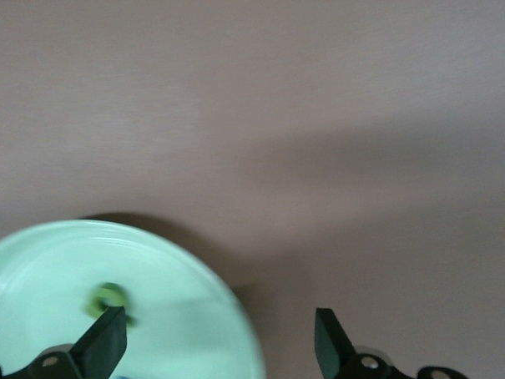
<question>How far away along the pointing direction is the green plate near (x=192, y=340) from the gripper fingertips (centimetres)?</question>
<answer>5</answer>
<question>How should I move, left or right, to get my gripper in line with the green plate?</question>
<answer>left</answer>
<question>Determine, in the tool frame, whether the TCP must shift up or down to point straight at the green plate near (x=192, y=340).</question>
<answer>down</answer>
